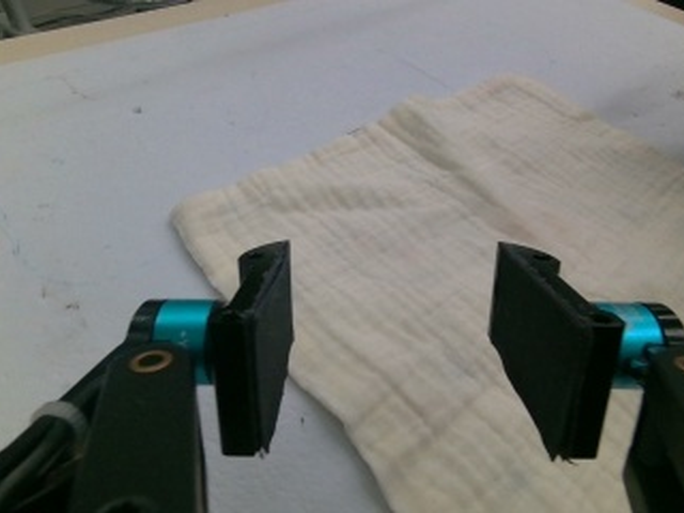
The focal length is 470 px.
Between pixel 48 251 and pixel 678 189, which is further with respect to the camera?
pixel 678 189

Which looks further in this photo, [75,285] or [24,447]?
[75,285]

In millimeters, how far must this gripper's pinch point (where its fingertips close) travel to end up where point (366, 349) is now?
84

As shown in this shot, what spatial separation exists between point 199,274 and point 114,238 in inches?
1.85

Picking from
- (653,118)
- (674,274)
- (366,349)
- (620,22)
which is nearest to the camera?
(366,349)

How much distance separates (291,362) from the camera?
18.4 cm

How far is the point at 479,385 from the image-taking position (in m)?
0.185

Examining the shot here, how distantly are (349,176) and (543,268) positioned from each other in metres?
0.181

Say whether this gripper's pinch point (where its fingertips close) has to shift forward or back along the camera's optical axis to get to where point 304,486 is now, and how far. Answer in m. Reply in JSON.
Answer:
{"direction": "forward", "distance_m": 0.041}

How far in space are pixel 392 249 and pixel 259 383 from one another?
0.521ft

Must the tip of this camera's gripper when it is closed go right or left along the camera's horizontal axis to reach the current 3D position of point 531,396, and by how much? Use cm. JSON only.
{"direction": "right", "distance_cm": 2.4}

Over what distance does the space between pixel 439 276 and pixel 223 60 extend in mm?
230

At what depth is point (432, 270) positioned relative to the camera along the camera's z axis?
222 millimetres

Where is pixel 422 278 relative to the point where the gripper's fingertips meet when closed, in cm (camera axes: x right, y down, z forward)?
(2.6, 0.3, 10.5)

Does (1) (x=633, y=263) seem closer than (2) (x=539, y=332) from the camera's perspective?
No

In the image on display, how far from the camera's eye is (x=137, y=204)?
233mm

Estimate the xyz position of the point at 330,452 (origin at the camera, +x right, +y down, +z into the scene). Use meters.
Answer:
(-0.004, 0.069, 0.163)

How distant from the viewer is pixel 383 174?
26.6 cm

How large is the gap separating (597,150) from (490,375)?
198 mm

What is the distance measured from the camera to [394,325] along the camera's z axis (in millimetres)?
200

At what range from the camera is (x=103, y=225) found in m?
0.222

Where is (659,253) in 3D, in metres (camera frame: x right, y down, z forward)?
(0.171, -0.002, 0.245)

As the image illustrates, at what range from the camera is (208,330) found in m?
0.076

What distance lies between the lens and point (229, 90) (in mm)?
310

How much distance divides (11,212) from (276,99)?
0.542 ft

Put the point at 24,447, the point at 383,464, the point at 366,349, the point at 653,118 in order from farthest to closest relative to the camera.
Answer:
1. the point at 653,118
2. the point at 366,349
3. the point at 383,464
4. the point at 24,447

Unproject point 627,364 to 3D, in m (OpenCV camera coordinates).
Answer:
(0.046, 0.018, 0.074)
